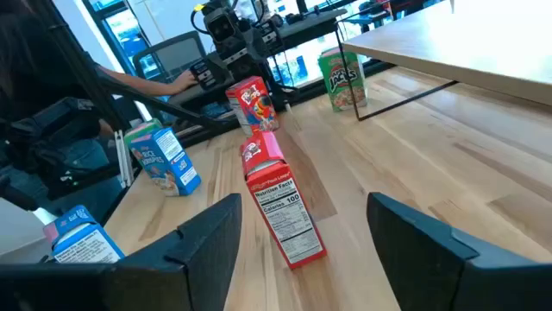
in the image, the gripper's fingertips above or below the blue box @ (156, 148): Below.
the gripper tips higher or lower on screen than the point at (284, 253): Higher.
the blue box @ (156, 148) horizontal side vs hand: Left.
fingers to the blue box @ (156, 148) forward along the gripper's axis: 35 cm.
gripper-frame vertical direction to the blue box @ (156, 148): Down.
